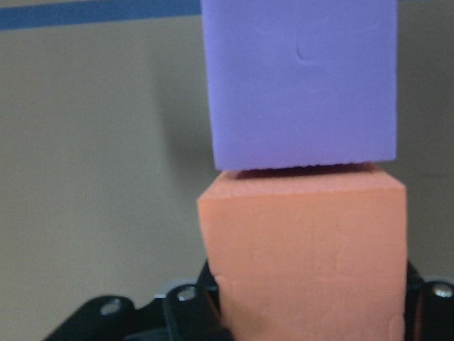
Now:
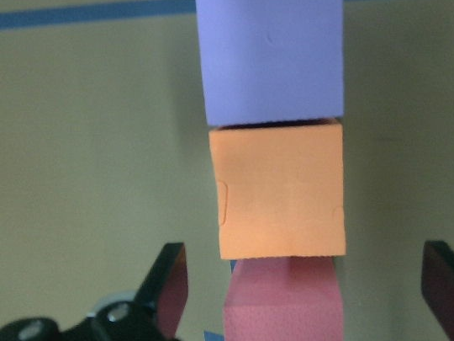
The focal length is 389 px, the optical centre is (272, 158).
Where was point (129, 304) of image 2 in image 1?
on the gripper
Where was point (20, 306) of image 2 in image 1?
out of view
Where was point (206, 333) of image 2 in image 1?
out of view
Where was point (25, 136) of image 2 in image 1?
out of view
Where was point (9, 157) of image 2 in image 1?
out of view
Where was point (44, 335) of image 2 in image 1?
on the gripper
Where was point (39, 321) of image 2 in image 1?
on the gripper
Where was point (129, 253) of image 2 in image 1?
hidden
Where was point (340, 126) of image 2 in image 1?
moved
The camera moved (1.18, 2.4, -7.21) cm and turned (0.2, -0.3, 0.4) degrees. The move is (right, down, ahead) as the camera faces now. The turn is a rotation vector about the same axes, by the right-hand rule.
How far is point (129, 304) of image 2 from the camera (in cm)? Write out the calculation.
Match in image 1: it moves with the camera, so can't triangulate
Depth ~ 10.1 cm
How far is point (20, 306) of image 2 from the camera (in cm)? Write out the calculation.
Match in image 1: out of view, so can't triangulate
Depth ~ 27.1 cm
